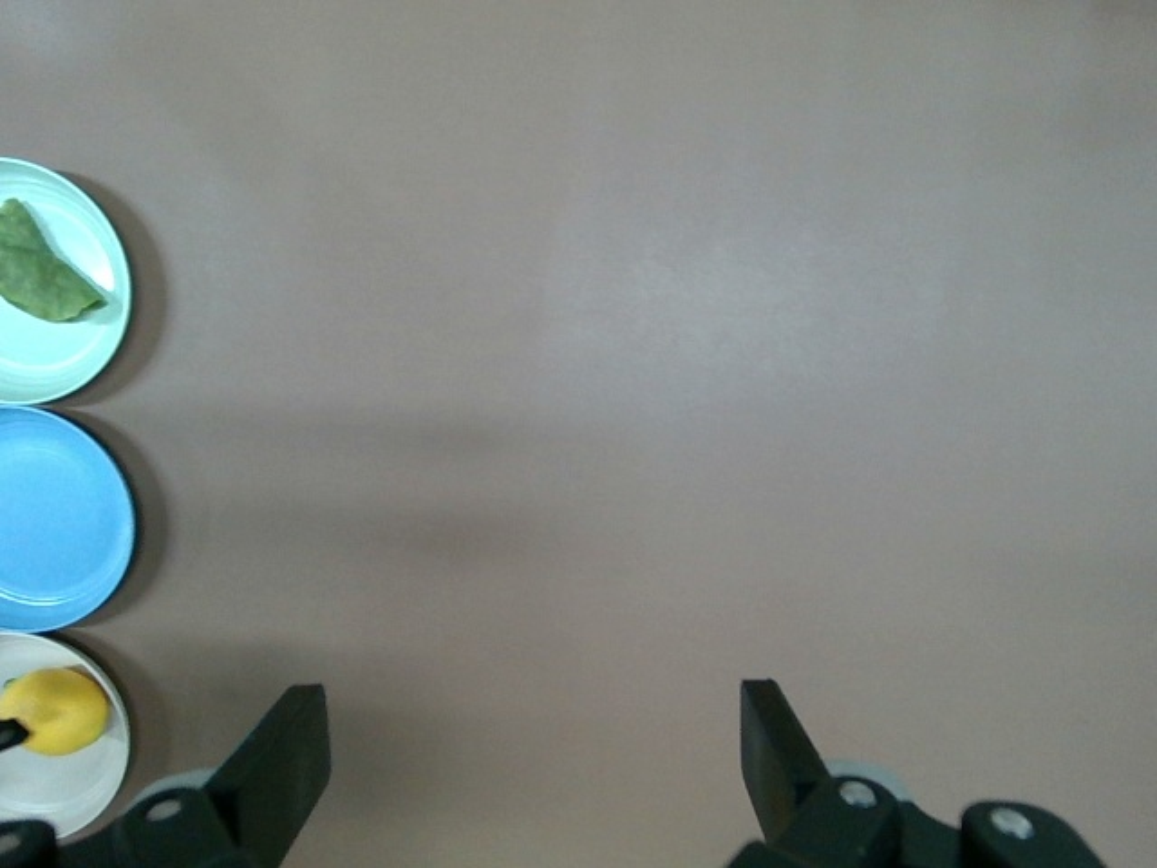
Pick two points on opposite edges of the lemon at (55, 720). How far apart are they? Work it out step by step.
Real size ~ 7.0 cm
Edge pixels: (55, 669), (55, 754)
Size in pixels = 754 - 669 = 85 px
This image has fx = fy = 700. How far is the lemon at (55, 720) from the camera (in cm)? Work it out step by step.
Depth = focal length * real size / size in pixels = 700 * 7.0 / 85 = 57.6 cm
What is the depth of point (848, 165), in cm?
57.3
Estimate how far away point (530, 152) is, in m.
0.57
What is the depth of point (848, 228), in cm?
57.9
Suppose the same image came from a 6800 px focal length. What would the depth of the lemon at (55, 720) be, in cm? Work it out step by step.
Depth = focal length * real size / size in pixels = 6800 * 7.0 / 85 = 560.0 cm
